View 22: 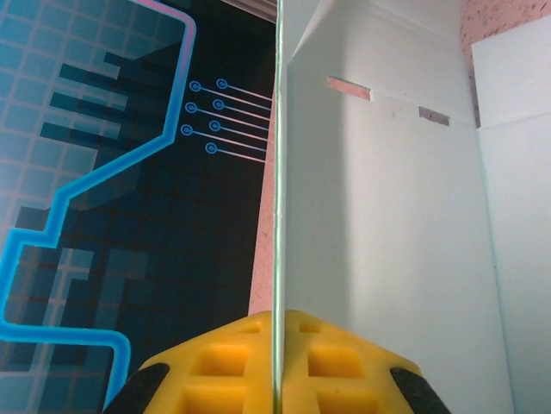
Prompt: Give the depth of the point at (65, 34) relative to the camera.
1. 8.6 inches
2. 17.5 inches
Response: 2.

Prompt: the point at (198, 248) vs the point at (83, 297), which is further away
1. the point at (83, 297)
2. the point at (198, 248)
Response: 2.

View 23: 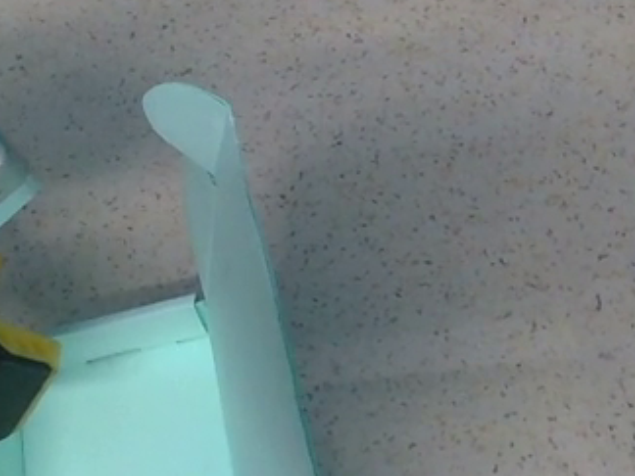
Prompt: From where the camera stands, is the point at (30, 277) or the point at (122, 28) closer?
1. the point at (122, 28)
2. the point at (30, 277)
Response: 2.

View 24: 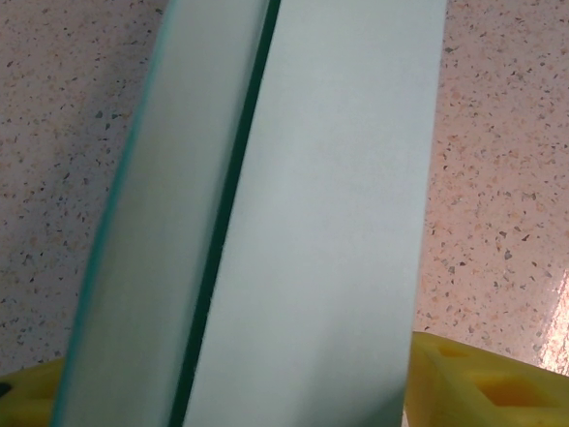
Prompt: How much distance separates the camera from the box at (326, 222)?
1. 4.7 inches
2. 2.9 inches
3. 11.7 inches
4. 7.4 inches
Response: 2.

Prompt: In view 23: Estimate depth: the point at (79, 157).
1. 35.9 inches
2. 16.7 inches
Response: 2.

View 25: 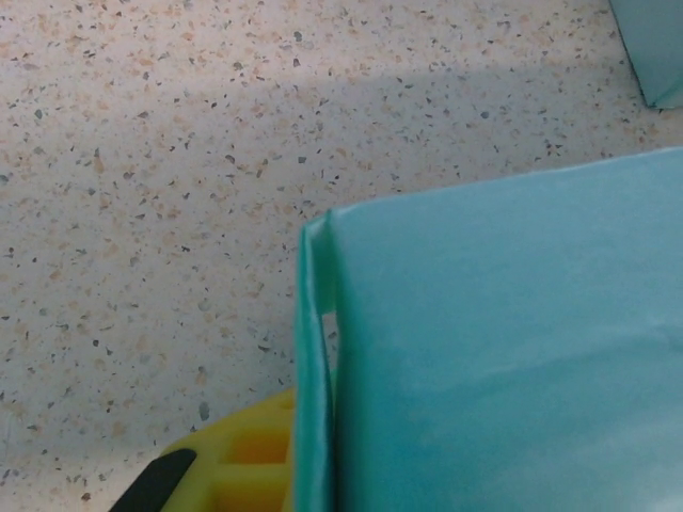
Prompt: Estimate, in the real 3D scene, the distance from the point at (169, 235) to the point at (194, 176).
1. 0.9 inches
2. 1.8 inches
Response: 1.

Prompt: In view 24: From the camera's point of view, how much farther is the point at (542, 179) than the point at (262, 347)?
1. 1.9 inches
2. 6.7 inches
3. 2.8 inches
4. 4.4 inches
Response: 4.

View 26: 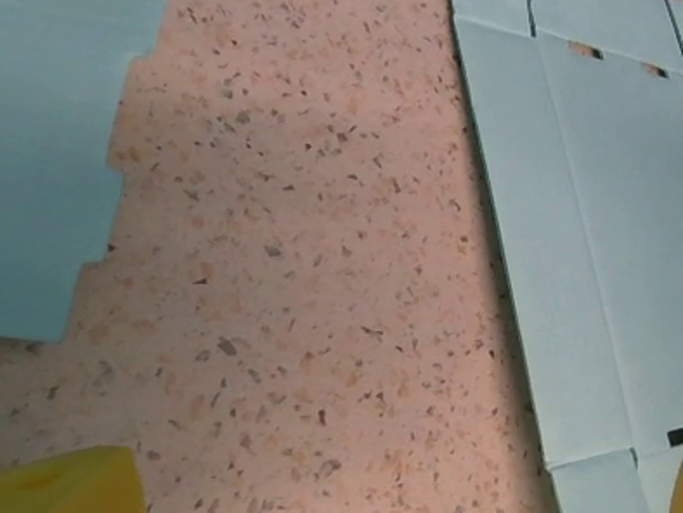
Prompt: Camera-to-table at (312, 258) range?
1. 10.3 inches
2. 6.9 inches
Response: 2.

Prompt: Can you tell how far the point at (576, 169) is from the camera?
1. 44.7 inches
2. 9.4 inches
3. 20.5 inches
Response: 2.

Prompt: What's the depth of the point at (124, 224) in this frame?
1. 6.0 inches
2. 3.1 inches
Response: 1.

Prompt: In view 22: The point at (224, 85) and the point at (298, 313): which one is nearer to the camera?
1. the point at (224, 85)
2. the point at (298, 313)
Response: 2.

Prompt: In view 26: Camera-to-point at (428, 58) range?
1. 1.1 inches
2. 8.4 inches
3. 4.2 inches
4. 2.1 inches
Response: 2.

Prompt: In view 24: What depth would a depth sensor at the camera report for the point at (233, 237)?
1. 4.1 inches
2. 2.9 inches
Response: 2.

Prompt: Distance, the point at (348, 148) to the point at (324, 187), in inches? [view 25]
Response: 0.7 inches

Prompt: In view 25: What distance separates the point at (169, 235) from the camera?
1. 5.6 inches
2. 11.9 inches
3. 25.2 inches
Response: 1.

